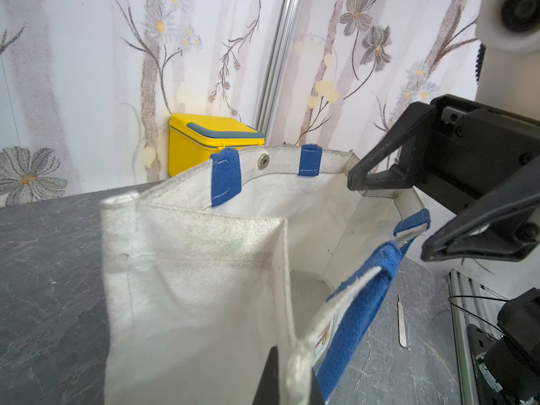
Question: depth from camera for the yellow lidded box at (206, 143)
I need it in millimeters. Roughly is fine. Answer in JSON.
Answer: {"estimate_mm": 488}

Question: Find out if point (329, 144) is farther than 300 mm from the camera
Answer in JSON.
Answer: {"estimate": true}

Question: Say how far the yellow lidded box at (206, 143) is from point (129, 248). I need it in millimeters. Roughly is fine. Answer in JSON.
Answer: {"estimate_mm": 404}

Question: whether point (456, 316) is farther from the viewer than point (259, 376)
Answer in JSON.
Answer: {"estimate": true}

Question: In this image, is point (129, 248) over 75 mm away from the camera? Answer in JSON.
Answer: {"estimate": true}

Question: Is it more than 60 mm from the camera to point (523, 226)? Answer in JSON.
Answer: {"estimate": true}

